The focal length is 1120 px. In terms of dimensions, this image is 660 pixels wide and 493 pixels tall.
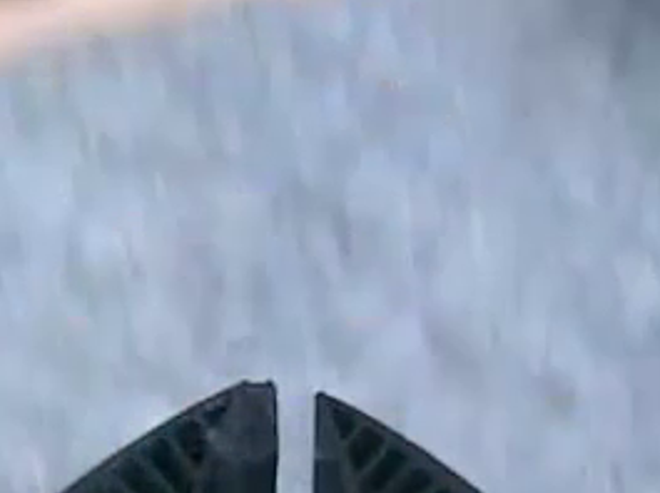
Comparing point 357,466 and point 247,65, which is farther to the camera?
point 247,65

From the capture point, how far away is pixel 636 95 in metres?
0.20

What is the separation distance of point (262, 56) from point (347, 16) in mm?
17

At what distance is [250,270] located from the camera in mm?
213

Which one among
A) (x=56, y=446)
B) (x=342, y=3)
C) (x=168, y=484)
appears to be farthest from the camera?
(x=56, y=446)

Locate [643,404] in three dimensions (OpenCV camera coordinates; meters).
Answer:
(0.060, 0.030, 0.213)

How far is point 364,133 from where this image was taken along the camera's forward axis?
20.6cm

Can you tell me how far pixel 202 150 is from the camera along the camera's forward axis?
8.22 inches

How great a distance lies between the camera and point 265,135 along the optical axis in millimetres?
207

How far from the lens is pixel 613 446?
21.5 cm

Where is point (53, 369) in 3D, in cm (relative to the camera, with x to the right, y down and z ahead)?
(-5.4, 2.4, 22.0)

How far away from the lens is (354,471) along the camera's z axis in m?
0.12

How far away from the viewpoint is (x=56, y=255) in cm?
21.5

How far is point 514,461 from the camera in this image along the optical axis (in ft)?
0.71

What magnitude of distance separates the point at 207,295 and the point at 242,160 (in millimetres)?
27

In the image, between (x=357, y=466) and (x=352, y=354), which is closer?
(x=357, y=466)

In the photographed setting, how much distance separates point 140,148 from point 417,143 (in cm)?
5.1

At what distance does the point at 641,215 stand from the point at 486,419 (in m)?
0.05

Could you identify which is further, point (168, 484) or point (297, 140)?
point (297, 140)

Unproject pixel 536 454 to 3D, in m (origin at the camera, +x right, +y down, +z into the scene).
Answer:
(0.040, 0.040, 0.217)

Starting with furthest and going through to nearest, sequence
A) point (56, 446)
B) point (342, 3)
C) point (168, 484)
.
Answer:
point (56, 446) → point (342, 3) → point (168, 484)

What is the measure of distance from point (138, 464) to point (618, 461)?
0.420ft

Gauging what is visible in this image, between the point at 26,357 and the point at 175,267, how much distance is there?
3.5cm
